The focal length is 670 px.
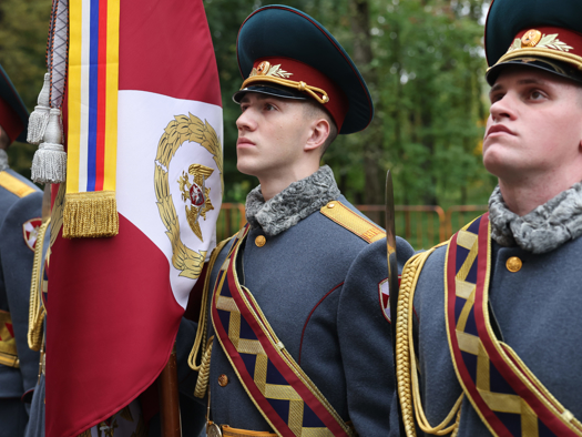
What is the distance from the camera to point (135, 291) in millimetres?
2606

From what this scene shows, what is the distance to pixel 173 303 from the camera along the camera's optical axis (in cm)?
273

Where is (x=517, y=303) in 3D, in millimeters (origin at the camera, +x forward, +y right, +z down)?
(1807, 608, 228)

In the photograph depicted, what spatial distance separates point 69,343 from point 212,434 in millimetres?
649

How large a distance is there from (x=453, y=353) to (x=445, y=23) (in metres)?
15.0

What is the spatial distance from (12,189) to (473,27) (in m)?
13.2

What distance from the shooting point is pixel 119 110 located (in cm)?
272

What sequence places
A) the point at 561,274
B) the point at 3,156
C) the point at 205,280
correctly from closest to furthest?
the point at 561,274
the point at 205,280
the point at 3,156

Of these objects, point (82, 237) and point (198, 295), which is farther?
point (198, 295)

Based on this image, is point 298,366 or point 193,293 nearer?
point 298,366

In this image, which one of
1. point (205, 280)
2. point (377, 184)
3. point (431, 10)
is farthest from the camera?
point (431, 10)

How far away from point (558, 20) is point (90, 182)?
1749 mm

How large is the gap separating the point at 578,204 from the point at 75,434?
6.28ft

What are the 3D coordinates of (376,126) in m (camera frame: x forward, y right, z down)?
(12.84, 1.64, -1.75)

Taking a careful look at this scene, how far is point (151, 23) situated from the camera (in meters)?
2.87

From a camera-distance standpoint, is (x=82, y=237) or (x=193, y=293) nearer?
(x=82, y=237)

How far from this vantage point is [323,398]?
7.95 ft

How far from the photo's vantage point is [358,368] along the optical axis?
2.37 metres

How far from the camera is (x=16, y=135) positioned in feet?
14.9

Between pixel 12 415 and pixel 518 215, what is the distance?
3209mm

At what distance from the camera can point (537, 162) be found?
179 centimetres

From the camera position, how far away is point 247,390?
248cm

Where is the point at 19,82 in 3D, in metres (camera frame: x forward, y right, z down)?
(12.32, -5.00, -2.50)
